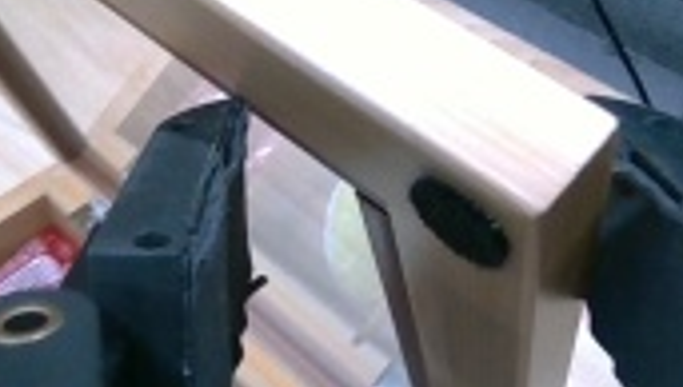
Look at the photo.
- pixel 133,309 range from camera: 2.9 in
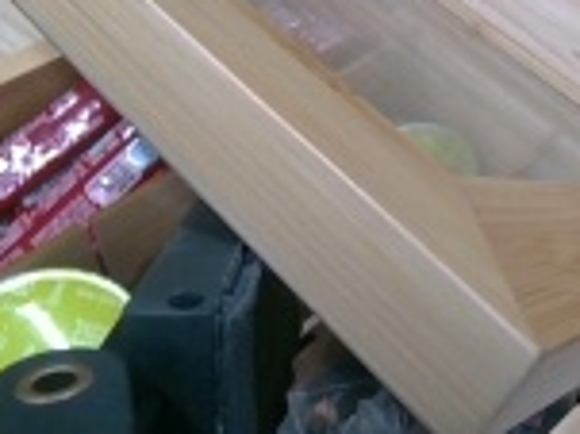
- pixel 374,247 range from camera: 2.8 in
